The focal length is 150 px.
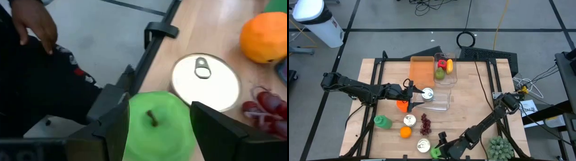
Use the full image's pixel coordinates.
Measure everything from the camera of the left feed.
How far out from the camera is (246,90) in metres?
0.222

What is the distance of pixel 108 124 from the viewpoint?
0.225ft

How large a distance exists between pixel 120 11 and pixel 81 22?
17.14 inches

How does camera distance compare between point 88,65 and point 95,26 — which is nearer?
point 88,65

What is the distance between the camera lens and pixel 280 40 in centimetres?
20.2

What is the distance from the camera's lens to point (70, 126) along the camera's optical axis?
92.3 cm

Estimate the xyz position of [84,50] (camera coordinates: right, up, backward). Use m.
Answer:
(-0.524, 0.266, -1.352)

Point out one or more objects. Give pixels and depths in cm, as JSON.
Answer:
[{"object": "green apple", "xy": [157, 126], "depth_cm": 12.5}, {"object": "tin can", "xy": [205, 82], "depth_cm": 17.8}]

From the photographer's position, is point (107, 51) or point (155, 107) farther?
point (107, 51)

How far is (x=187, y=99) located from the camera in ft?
0.546

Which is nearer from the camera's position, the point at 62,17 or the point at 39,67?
the point at 39,67

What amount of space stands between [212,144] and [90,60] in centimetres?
132.0

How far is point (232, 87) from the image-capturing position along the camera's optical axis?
0.175 m

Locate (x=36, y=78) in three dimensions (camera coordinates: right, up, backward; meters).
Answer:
(-0.315, 0.006, -0.445)

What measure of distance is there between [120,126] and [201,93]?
0.395ft

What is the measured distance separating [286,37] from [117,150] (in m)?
0.257

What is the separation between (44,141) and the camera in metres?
0.035

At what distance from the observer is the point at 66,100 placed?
1.475 ft
